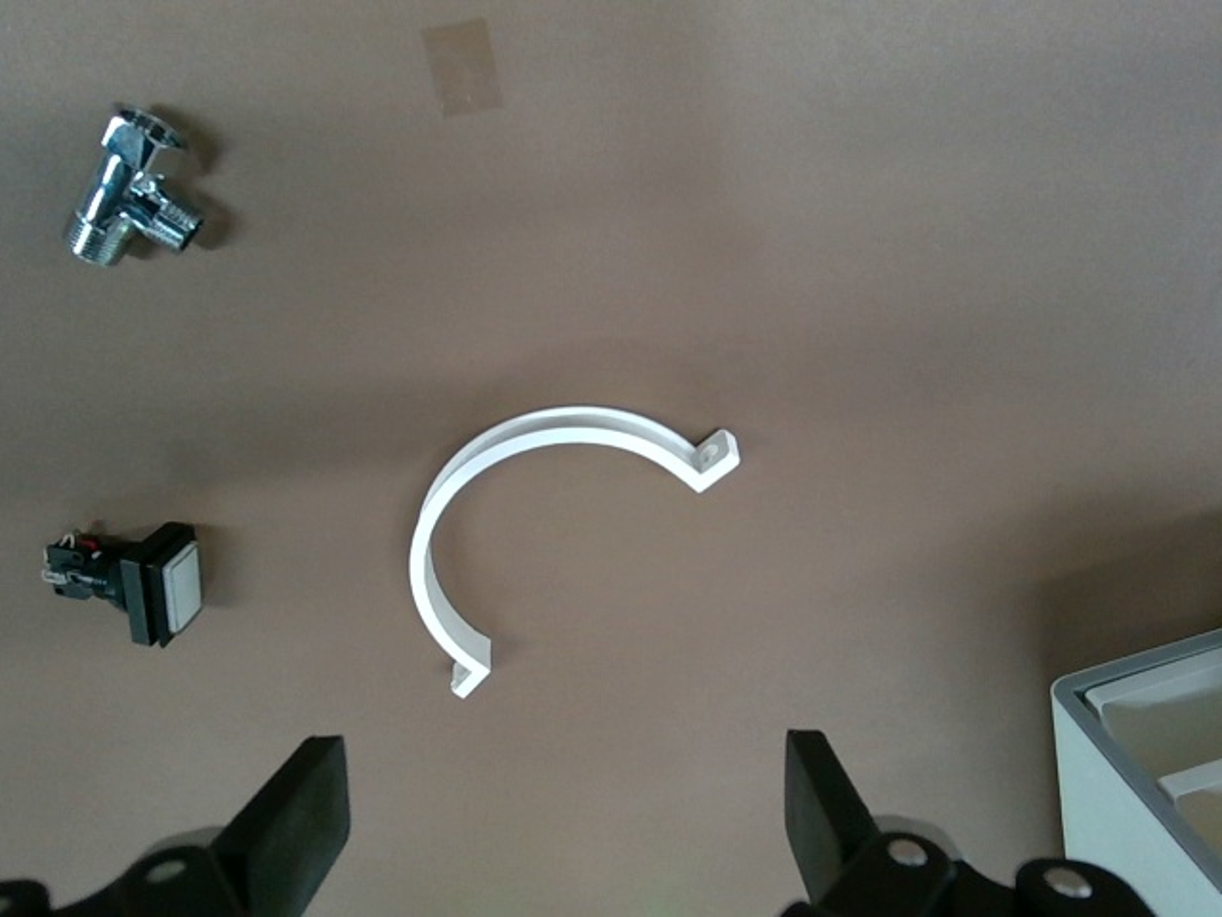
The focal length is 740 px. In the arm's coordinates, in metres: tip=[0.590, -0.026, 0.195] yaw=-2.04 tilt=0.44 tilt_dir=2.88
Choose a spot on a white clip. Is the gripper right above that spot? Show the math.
White clip: pixel (442, 501)
Spot straight below the gripper: (550, 388)
Offset right in the picture ≈ -0.053 m
Offset up in the picture ≈ -0.045 m
Picture right, in the arm's axes = (cos(yaw), sin(yaw)) = (cos(-2.04), sin(-2.04)) = (-0.452, -0.892)
Picture up, in the arm's axes = (-sin(yaw), cos(yaw)) = (0.892, -0.452)
Move = offset right × picture right + offset up × picture up = -0.053 × (-0.452, -0.892) + (-0.045) × (0.892, -0.452) = (-0.016, 0.068) m
Target = tip + move = (0.590, -0.026) + (-0.016, 0.068) = (0.574, 0.042) m
Length of the move = √((-0.016)² + 0.068²) = 0.070 m
Lined up (within 0.02 m)? 0.070 ≥ 0.02, so no
